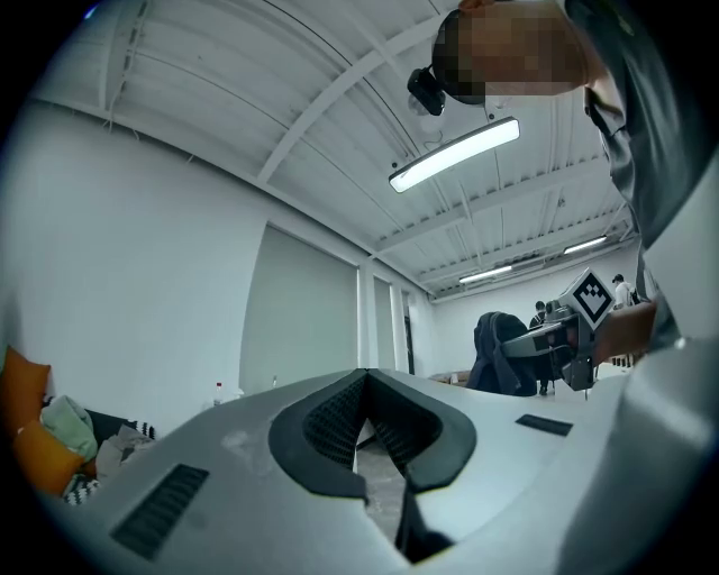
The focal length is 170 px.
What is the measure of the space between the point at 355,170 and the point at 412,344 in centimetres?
343.9

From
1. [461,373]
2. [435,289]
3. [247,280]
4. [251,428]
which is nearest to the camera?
[251,428]

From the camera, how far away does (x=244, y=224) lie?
1.32m

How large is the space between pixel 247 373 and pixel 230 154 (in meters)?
1.94

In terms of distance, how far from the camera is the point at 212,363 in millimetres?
872

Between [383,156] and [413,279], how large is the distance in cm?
262.0

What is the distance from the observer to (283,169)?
1.38 metres

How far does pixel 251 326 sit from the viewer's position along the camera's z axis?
1306mm

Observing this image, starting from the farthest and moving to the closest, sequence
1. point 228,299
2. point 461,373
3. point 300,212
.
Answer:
point 461,373 > point 300,212 > point 228,299

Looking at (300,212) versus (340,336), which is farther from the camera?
(340,336)

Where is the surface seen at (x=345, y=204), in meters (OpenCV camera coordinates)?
(-0.194, -0.958, 1.898)

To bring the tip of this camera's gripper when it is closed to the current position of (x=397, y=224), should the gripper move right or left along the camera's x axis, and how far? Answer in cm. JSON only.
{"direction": "right", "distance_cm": 47.8}

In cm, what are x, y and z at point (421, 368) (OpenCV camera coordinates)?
(129.1, 180.4, 332.6)

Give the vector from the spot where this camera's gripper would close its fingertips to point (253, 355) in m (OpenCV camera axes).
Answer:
(-0.937, 0.549, 1.139)

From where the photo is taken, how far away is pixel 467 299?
382.2 cm

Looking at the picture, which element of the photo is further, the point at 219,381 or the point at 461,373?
the point at 461,373

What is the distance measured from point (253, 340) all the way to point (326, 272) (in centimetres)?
120.3

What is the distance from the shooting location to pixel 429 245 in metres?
2.70

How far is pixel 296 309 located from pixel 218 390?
105.0 cm

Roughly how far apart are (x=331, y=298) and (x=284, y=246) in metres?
0.85

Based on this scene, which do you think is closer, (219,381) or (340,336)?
(219,381)

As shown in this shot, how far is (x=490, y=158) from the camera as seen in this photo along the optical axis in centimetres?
122.5

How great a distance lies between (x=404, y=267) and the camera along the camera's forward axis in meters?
3.37

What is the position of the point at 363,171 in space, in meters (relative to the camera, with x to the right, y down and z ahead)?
(0.016, -1.127, 1.488)

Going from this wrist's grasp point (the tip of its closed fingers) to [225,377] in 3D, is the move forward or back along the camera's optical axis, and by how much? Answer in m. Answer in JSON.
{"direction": "forward", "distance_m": 0.791}

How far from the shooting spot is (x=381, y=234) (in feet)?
8.00

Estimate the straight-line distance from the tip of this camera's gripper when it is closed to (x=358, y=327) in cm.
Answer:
233.1
